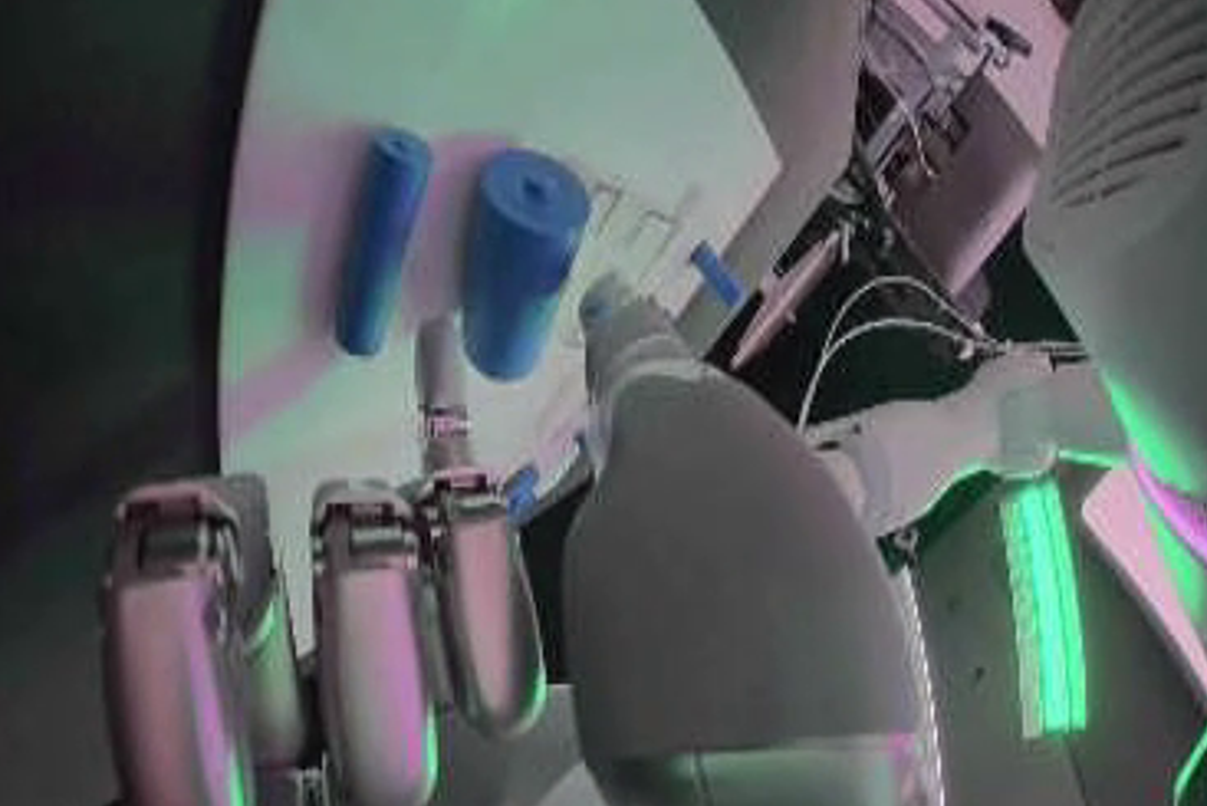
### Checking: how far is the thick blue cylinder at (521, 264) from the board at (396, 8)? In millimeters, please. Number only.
64

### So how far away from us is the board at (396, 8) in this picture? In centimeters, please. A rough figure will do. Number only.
7

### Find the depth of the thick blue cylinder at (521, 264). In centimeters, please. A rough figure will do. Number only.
12

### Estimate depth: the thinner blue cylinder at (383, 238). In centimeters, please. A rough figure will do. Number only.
10

